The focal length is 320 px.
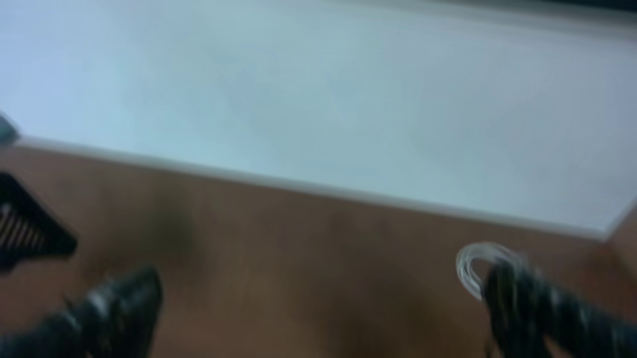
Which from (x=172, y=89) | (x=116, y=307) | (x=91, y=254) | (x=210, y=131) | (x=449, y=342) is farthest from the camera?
(x=210, y=131)

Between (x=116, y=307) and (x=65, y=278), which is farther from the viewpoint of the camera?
(x=65, y=278)

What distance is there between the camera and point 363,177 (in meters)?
0.658

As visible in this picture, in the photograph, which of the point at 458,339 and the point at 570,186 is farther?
the point at 570,186

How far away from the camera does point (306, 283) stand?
1.619ft

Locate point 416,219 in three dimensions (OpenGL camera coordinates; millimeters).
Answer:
(200, -83, -638)

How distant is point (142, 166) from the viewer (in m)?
0.675

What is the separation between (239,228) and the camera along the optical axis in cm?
57.0

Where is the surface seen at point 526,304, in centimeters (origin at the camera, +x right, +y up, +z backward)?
(5.0, -3.0, -7.6)

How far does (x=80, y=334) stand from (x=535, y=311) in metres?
0.098

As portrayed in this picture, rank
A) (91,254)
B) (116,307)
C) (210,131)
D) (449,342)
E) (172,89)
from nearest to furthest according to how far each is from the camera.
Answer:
(116,307) → (449,342) → (91,254) → (172,89) → (210,131)

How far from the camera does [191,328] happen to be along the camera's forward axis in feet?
1.381

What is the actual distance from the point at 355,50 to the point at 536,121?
33.8 cm

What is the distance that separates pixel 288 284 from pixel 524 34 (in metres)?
0.519

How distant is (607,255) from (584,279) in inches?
4.39

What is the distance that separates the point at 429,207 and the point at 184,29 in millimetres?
566

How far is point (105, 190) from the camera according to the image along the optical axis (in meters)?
0.606

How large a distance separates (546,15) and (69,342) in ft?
2.035

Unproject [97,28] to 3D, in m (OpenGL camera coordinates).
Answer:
(-0.370, 0.253, -0.542)

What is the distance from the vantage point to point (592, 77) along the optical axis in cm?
50.5

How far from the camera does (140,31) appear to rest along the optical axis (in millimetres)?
537

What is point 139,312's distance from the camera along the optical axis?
0.272 ft
